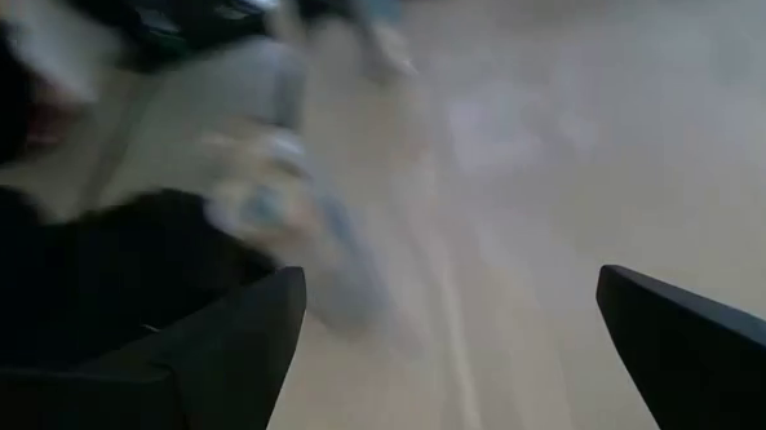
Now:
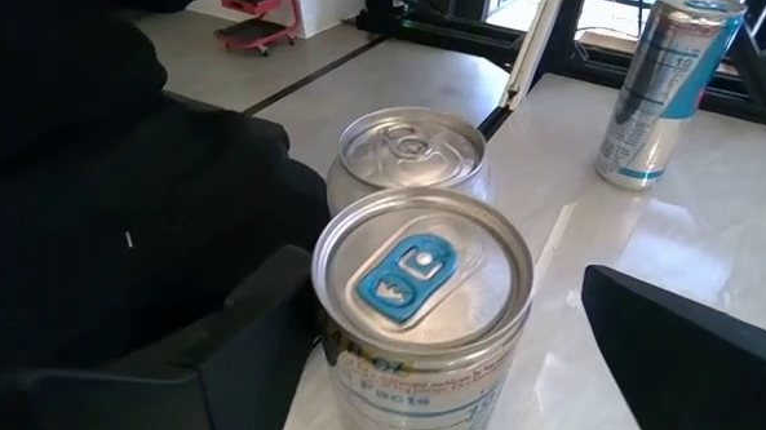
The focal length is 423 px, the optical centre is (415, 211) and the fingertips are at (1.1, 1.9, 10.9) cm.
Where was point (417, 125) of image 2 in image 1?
[250, 138]
